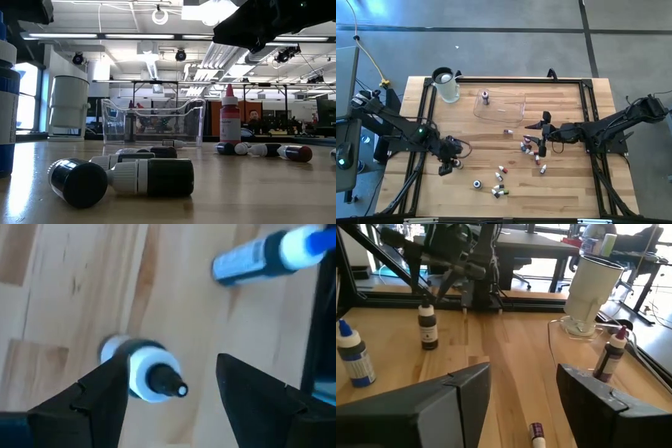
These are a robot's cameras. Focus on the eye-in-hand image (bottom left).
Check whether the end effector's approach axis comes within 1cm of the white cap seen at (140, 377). no
